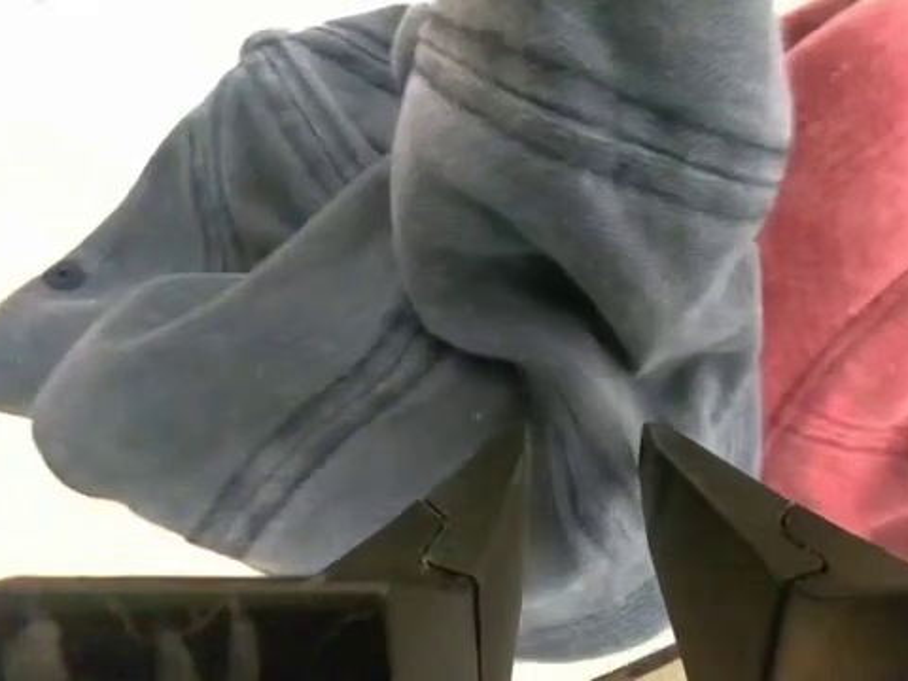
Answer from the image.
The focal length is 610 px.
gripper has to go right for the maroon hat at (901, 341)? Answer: yes
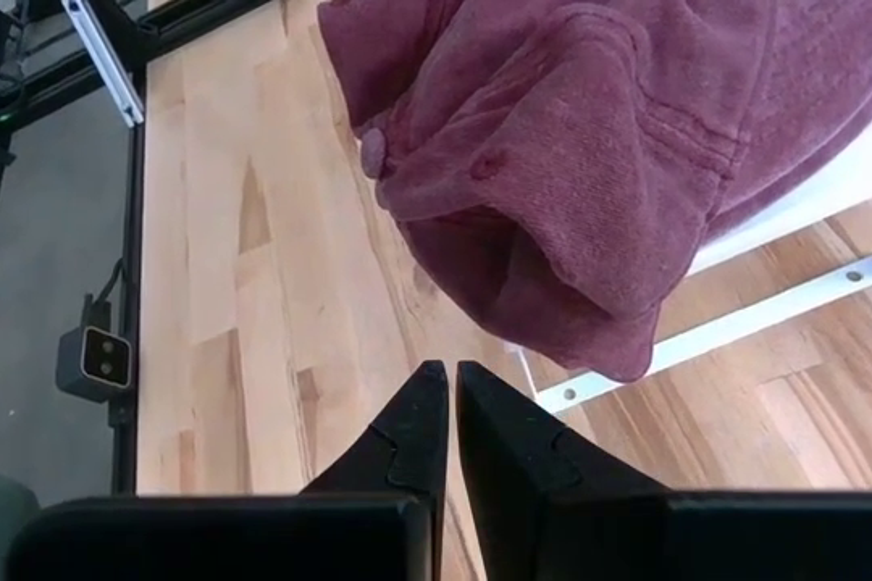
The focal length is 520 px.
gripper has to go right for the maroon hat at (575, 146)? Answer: yes
